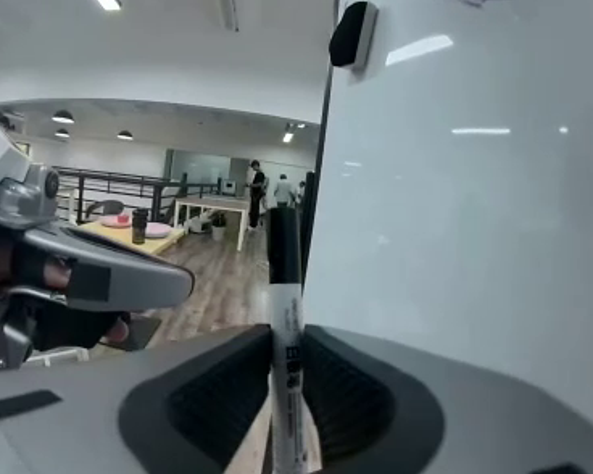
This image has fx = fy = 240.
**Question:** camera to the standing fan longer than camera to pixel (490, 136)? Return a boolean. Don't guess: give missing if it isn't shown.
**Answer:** missing

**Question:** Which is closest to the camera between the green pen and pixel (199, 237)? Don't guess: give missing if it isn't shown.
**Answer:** missing

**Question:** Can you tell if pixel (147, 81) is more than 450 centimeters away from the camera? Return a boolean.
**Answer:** false

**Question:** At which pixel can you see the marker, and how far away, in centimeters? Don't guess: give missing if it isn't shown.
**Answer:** (281, 295), 12 centimeters

